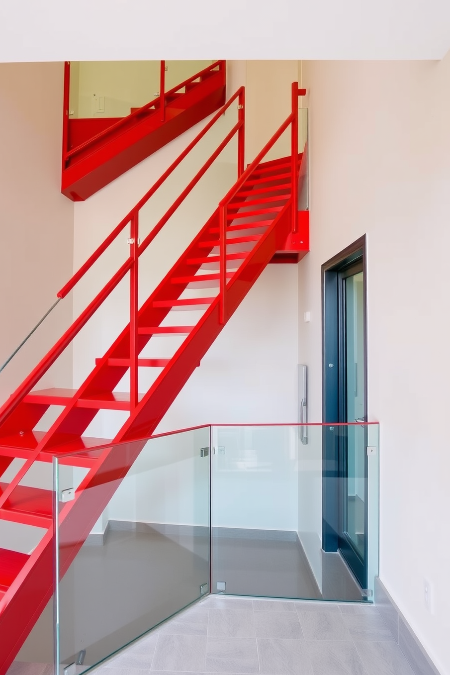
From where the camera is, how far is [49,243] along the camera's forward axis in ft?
12.9

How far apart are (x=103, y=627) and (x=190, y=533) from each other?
0.67 metres

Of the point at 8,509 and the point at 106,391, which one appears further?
the point at 106,391

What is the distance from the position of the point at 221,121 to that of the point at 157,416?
3.42 m

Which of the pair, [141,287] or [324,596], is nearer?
[324,596]

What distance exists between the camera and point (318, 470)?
9.08 feet

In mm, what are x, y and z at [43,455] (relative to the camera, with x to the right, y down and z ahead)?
(-871, 566, 2145)

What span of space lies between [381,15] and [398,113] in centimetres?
68

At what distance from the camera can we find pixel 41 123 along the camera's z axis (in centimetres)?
373

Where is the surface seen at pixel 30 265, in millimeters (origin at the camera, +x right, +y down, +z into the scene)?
(-1579, -581, 3583)

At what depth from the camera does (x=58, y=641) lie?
199 centimetres

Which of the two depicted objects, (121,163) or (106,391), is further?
(121,163)

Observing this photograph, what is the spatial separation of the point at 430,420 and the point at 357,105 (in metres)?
2.00

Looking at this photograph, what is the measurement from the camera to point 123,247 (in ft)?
14.5

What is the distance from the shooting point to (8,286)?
3.30 meters

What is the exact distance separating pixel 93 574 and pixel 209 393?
7.82ft

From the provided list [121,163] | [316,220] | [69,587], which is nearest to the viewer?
[69,587]

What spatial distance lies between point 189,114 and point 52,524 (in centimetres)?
396

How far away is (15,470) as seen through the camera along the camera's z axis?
11.0ft

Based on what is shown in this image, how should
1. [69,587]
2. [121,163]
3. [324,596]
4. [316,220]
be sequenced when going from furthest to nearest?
[121,163]
[316,220]
[324,596]
[69,587]

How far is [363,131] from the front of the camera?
2649 millimetres

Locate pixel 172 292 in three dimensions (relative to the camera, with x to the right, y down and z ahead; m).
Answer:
(-0.40, -0.35, 3.38)

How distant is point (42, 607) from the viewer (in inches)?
78.2
